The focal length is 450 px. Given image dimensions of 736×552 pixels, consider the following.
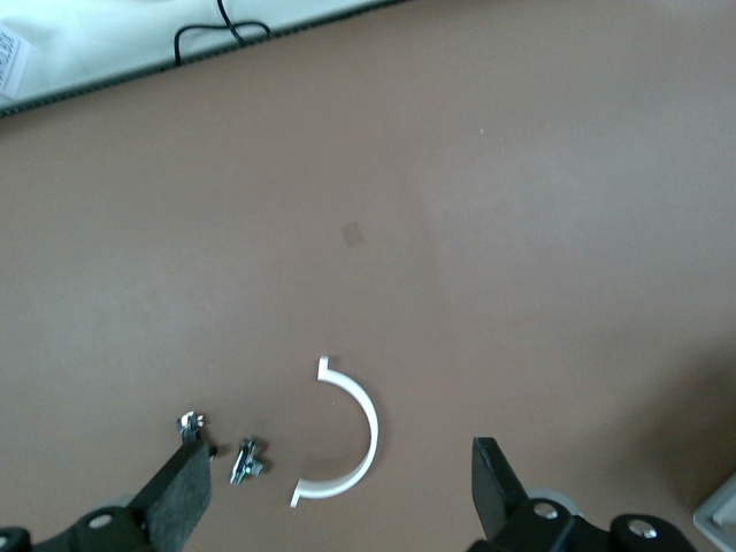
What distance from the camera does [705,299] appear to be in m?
0.563

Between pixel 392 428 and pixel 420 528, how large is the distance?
0.447 ft

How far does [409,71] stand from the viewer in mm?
585

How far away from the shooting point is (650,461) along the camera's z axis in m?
0.566

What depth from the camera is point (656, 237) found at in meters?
0.567

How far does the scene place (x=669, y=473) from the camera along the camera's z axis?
56.4 cm

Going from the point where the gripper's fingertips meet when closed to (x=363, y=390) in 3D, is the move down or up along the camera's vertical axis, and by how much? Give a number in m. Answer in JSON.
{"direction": "down", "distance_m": 0.082}

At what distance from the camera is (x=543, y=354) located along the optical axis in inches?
22.60

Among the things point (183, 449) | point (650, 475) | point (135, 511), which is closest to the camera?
point (135, 511)

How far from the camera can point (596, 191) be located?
571mm

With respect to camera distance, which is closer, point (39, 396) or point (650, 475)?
point (650, 475)

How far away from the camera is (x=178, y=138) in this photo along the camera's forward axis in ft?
1.974

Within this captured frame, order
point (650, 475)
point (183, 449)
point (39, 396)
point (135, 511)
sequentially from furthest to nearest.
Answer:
1. point (39, 396)
2. point (650, 475)
3. point (183, 449)
4. point (135, 511)

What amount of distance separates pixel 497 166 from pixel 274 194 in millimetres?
296

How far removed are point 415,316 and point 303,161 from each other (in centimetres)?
25.4

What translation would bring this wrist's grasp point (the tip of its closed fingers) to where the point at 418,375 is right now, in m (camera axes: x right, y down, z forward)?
(0.071, 0.061, 0.418)

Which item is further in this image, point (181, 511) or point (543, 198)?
point (543, 198)

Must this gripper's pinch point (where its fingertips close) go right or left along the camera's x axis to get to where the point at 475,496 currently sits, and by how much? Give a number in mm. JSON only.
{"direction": "right", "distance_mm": 44}

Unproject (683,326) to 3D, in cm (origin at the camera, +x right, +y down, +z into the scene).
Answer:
(39.9, 5.8, 56.4)

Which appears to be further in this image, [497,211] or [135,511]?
[497,211]

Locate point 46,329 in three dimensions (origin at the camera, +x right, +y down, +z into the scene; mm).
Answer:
(-449, 67, 610)

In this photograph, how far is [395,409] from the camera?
584 mm

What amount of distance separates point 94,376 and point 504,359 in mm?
553

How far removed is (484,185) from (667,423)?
1.261 ft

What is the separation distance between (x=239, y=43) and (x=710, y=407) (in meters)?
0.777

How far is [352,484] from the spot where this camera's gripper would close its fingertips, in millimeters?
459

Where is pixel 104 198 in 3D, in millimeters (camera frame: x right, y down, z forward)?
(-367, -113, 607)
